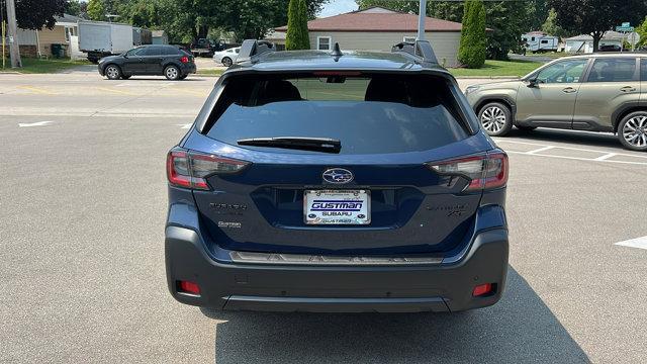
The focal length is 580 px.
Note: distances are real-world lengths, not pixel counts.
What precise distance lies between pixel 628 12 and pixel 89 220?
74.5 metres

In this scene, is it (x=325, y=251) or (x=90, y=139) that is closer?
(x=325, y=251)

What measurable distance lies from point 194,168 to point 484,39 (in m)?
41.1

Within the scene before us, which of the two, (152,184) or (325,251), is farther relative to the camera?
(152,184)

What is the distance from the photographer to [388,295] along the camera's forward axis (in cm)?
308

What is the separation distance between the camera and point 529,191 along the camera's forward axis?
25.5 ft

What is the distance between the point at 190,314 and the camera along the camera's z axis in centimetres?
408

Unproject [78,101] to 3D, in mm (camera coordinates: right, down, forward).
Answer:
(-7621, -2498, 18047)

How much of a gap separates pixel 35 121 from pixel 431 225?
42.9 feet

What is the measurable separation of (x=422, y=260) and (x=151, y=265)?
276cm

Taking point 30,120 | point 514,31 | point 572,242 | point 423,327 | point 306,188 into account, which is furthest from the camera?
point 514,31

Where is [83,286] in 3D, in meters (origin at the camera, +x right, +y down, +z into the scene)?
(-1.87, 0.81, 4.52)

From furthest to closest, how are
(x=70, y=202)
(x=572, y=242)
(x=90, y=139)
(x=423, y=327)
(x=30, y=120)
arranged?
1. (x=30, y=120)
2. (x=90, y=139)
3. (x=70, y=202)
4. (x=572, y=242)
5. (x=423, y=327)

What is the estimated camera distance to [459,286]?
10.2 feet

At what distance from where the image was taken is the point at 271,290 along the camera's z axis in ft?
10.1

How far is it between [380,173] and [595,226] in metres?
4.20

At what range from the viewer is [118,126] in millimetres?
13133

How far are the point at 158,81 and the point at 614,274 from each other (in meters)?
25.3

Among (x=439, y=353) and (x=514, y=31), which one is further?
(x=514, y=31)

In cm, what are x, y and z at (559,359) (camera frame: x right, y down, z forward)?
(143, 108, 352)

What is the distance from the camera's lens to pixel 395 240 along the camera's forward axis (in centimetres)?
310

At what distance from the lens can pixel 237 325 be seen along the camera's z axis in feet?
13.0

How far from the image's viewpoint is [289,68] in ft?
11.2
